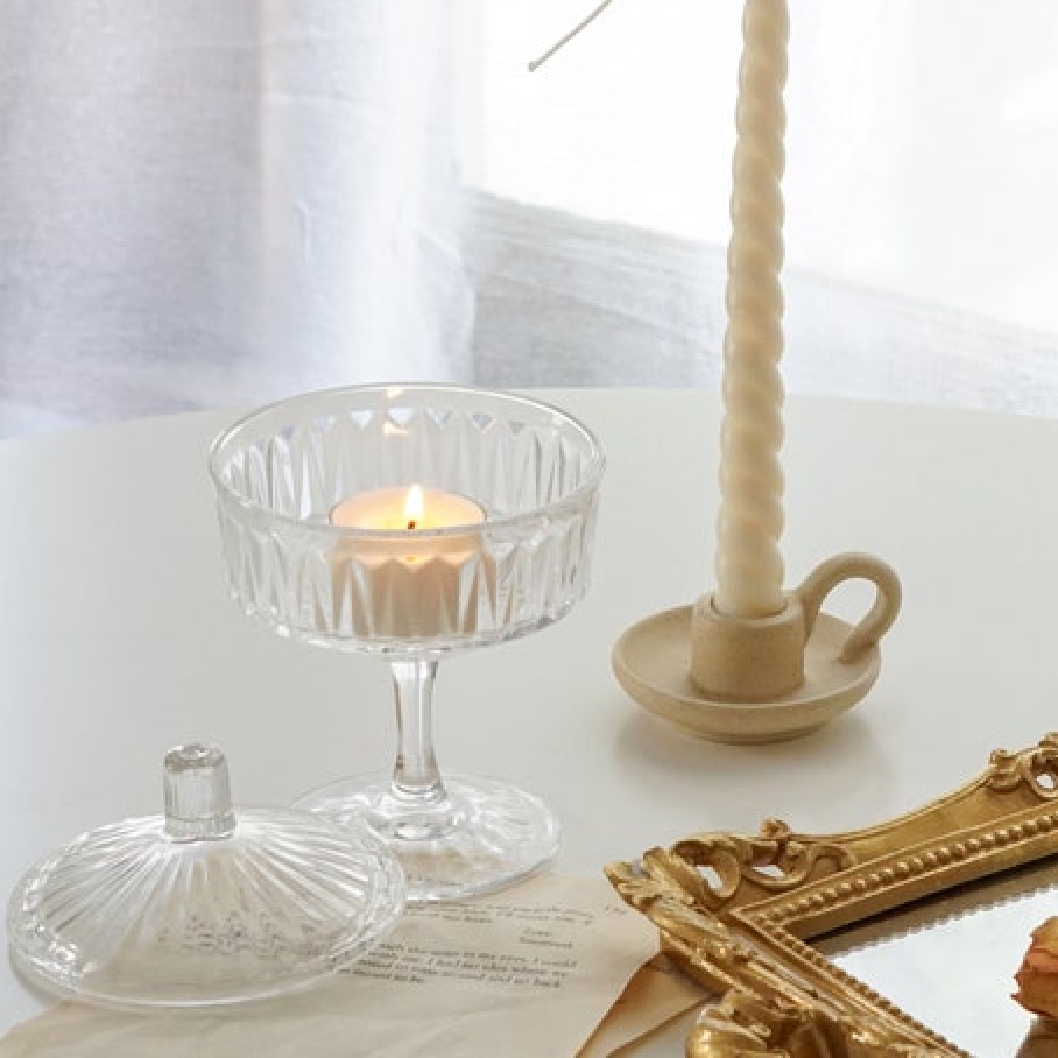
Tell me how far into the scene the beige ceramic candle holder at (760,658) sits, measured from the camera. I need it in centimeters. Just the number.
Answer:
107.8
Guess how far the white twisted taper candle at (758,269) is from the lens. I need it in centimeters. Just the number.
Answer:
107.2
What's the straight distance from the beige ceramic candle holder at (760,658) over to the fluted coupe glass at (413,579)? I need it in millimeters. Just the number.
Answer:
132
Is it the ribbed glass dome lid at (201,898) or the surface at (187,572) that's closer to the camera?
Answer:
ribbed glass dome lid at (201,898)
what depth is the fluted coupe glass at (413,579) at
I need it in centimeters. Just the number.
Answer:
98.4
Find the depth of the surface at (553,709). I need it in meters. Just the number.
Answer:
1.106
